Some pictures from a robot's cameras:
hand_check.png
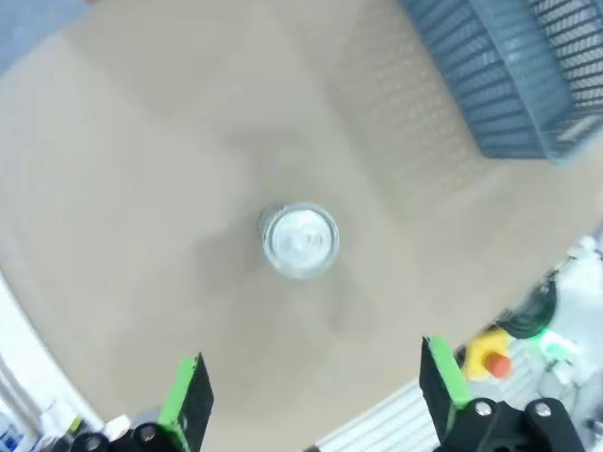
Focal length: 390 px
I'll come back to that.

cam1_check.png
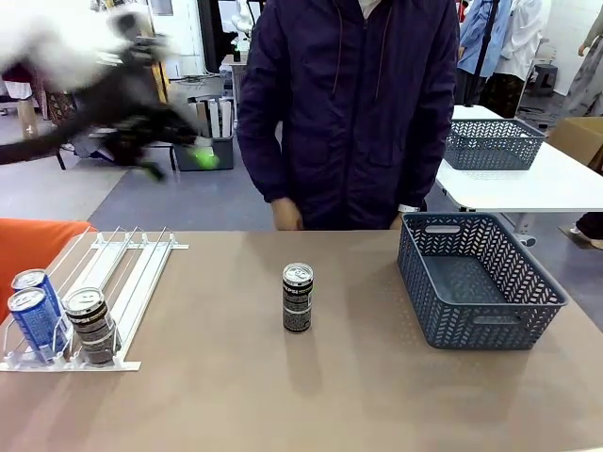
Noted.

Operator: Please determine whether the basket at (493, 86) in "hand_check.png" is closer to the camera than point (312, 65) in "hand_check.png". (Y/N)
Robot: Y.
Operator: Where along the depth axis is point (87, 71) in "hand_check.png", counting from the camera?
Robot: ~0.372 m.
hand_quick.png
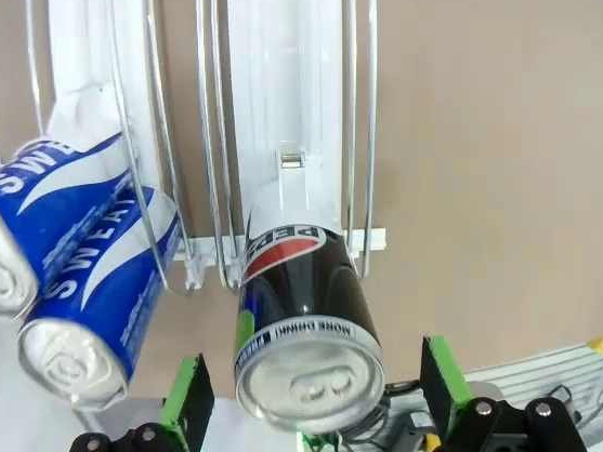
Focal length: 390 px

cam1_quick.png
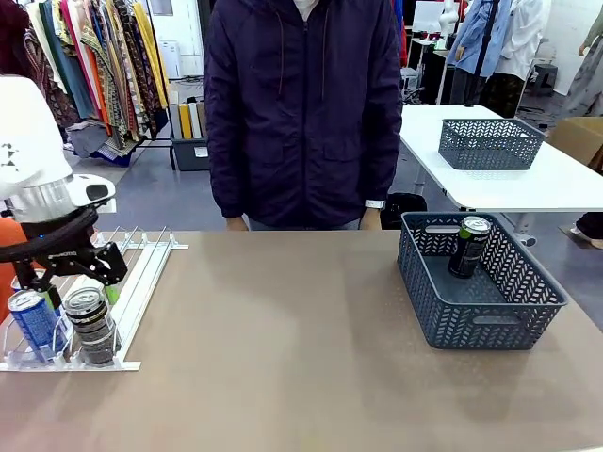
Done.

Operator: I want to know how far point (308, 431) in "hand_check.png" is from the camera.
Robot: ~0.441 m.
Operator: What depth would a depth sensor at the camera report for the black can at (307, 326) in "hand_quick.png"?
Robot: ~0.126 m.
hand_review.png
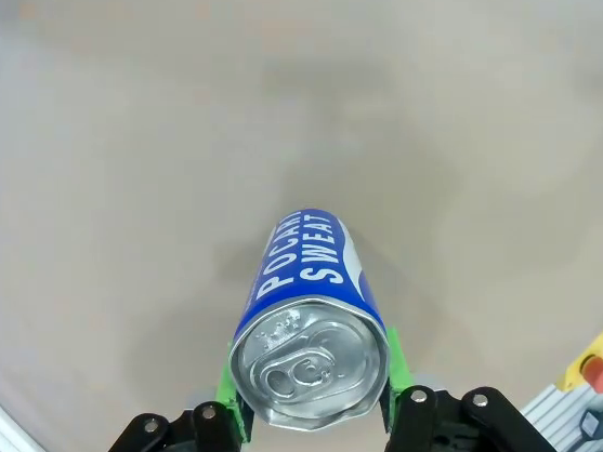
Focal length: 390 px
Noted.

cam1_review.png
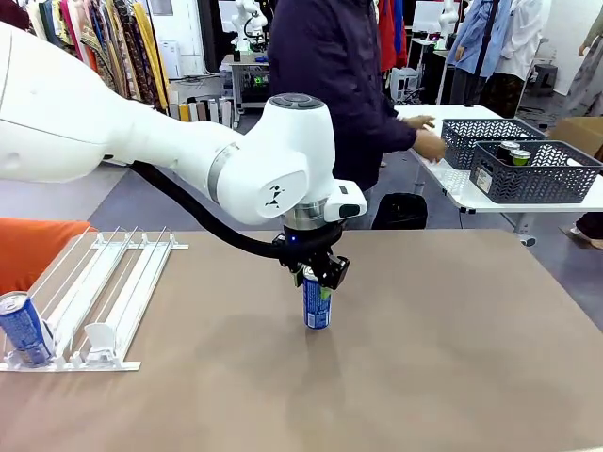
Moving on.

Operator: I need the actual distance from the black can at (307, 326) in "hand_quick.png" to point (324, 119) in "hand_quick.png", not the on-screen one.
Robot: ~0.145 m.
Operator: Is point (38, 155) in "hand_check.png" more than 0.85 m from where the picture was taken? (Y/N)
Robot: N.
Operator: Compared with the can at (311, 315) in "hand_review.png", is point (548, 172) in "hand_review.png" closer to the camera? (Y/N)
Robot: N.
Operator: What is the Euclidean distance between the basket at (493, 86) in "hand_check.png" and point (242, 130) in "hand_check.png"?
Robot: ~0.264 m.
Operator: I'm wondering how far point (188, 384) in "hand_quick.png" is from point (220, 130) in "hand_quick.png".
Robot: ~0.160 m.
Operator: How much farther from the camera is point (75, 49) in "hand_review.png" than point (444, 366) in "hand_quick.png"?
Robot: 0.124 m.
